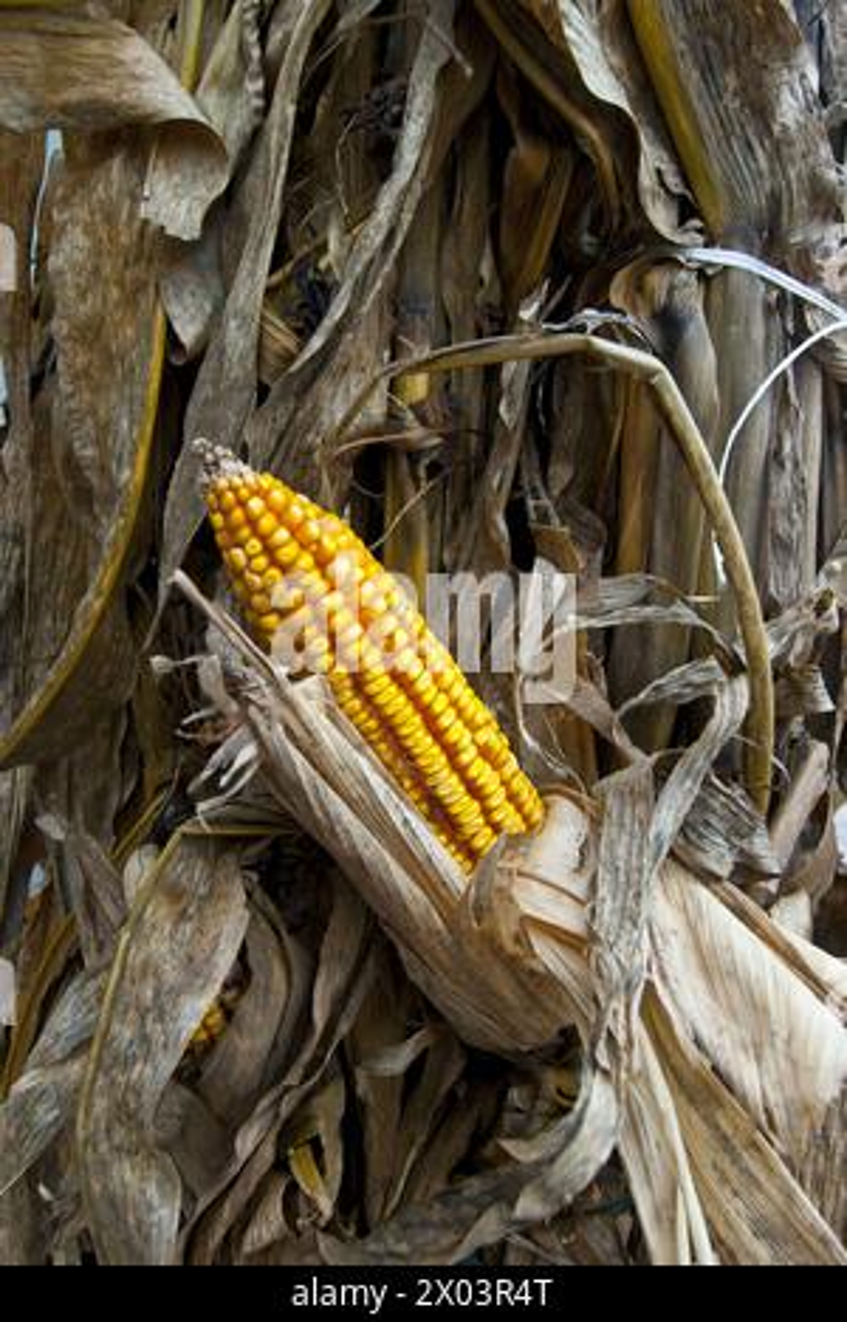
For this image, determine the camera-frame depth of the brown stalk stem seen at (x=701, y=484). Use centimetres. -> 79.9
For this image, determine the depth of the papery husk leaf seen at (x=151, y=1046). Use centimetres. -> 77.7
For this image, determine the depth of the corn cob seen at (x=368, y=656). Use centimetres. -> 75.8
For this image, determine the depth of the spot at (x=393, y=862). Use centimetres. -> 76.0
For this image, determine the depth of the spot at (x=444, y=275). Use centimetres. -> 87.3
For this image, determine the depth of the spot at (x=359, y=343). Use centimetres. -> 83.9
